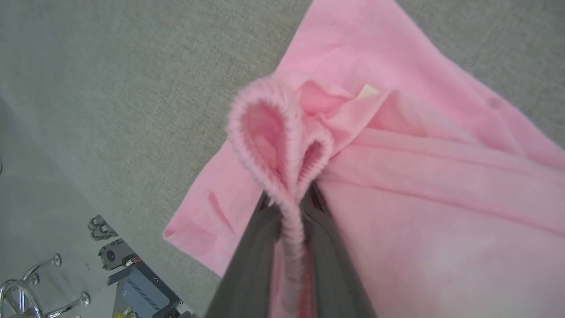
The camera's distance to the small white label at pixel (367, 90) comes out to 3.9 inches.
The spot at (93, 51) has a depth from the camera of 6.0 inches.
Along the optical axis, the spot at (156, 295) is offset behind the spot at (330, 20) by 13.3 inches.
